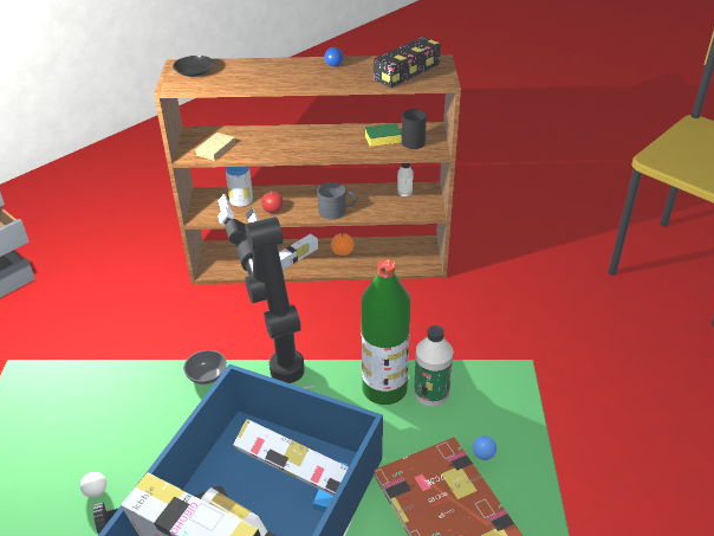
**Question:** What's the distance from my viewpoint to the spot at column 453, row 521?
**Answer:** ~1.31 m

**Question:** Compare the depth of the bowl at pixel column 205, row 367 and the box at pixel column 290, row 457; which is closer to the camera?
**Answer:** The box

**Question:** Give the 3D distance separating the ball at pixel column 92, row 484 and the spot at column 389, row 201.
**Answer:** ~1.56 m

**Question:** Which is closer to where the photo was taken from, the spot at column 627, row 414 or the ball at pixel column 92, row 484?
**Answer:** The ball at pixel column 92, row 484

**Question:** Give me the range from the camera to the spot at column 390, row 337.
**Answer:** ~1.41 m

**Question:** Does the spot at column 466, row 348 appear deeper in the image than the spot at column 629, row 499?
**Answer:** Yes

